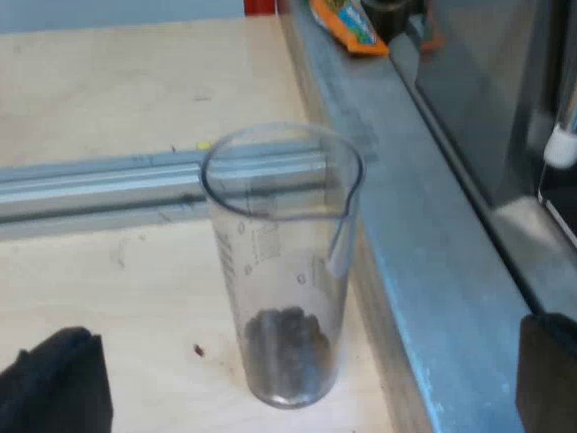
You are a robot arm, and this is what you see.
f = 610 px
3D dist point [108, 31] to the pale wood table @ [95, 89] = 10.1 cm
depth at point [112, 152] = 39.9 cm
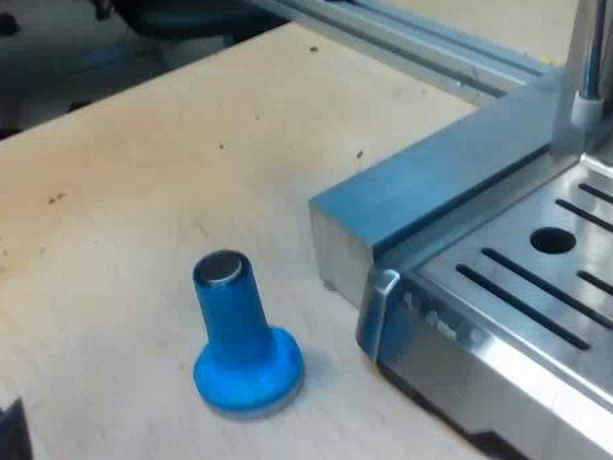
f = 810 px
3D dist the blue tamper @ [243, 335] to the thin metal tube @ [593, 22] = 19.8 cm
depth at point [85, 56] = 242.3 cm
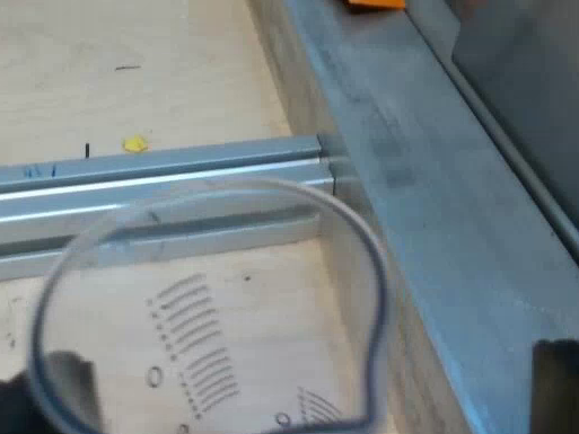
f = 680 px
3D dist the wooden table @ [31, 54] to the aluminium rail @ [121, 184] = 14.9 cm
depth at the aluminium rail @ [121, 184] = 24.8 cm
